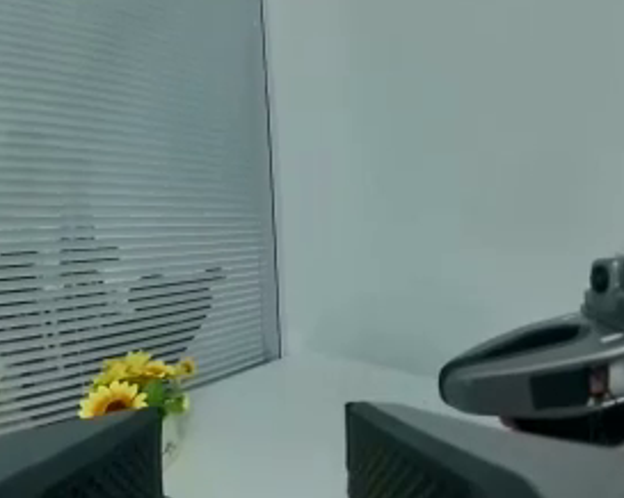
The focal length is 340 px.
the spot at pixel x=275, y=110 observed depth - 0.977 m.
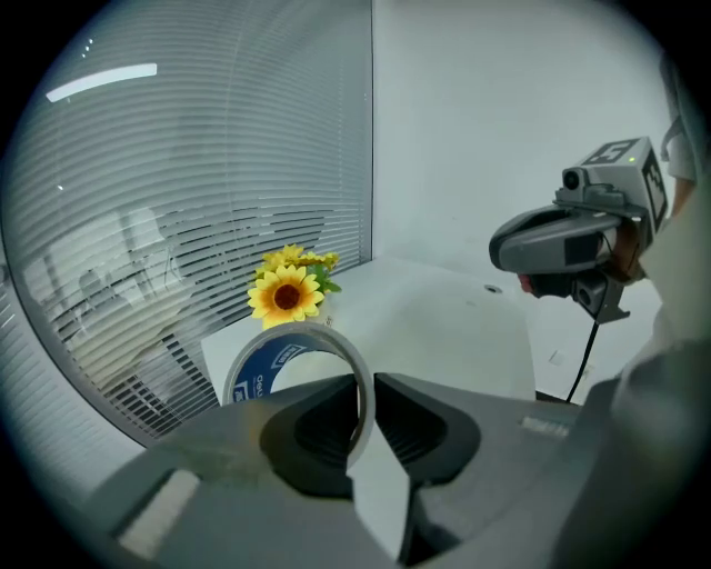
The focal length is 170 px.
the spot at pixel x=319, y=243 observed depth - 0.554 m.
